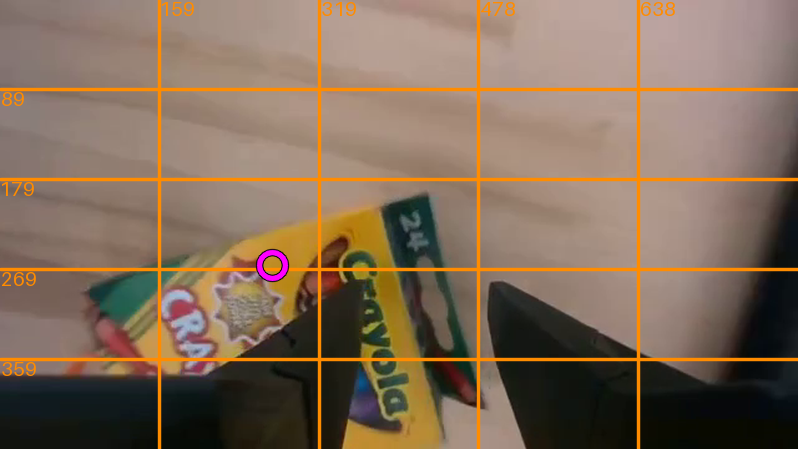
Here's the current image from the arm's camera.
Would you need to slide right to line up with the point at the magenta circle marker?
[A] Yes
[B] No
B

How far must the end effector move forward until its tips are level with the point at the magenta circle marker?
0.5 cm

